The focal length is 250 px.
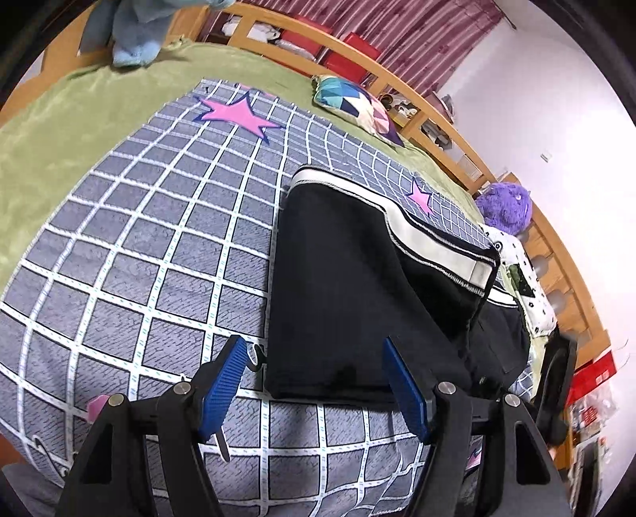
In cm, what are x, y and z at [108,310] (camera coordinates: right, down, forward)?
(-13.1, 2.1, 11.4)

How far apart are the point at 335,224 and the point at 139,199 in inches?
7.27

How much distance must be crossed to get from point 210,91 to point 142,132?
9.12 inches

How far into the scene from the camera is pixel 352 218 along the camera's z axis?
238 millimetres

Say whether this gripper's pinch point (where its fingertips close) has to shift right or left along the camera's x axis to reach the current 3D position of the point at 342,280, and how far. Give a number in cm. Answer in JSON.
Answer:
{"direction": "right", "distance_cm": 2.2}

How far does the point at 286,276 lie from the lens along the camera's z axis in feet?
0.60

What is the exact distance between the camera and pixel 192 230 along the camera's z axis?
0.18 m

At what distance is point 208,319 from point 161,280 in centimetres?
4.5

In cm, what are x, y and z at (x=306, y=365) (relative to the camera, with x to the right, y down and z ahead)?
(-0.5, 5.7, 15.1)

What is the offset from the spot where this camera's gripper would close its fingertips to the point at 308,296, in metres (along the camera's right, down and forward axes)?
(-0.004, -0.021, 0.046)

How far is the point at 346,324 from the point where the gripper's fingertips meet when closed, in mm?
50

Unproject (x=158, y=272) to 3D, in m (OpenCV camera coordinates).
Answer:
(-0.110, -0.004, 0.149)

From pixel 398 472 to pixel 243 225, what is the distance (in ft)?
0.89

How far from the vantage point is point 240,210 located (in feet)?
0.74

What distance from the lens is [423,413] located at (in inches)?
2.54

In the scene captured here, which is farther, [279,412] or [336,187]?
[336,187]

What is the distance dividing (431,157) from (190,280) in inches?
55.92

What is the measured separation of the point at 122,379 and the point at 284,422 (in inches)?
4.26

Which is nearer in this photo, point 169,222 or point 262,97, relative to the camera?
point 169,222

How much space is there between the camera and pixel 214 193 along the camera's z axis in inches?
8.70

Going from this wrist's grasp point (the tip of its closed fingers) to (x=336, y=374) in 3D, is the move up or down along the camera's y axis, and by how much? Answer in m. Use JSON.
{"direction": "down", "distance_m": 0.029}

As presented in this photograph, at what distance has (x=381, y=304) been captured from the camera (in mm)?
200

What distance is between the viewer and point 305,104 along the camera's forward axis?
589 mm

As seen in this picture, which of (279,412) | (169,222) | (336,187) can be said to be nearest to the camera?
(279,412)

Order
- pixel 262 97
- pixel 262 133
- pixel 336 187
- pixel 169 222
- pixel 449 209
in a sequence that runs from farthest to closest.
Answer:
pixel 449 209 → pixel 262 97 → pixel 262 133 → pixel 336 187 → pixel 169 222

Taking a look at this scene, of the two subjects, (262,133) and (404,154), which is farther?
(404,154)

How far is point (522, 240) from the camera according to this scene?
3.674 feet
